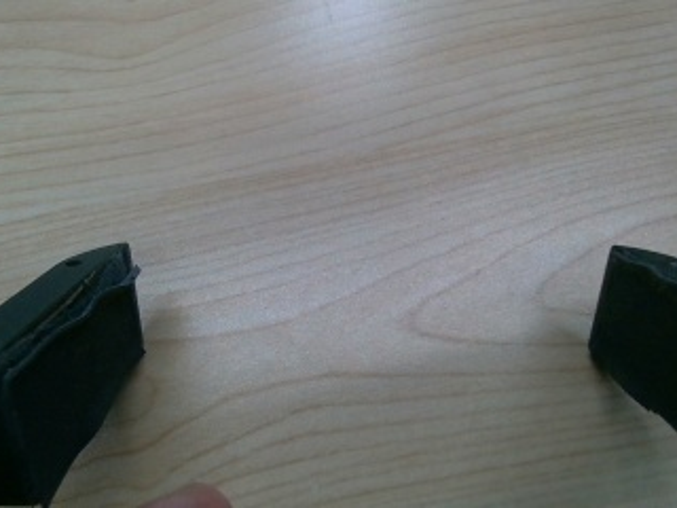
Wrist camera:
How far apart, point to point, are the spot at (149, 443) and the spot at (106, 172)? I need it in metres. It's about 0.066 m.
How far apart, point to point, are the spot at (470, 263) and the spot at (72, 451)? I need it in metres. It's about 0.085 m.
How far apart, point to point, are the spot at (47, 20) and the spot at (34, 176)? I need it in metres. It's about 0.056 m.
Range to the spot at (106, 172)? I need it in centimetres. Close to 11.3 cm.
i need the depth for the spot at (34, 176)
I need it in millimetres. Roughly 111 mm.
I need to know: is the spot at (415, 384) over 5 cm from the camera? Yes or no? Yes
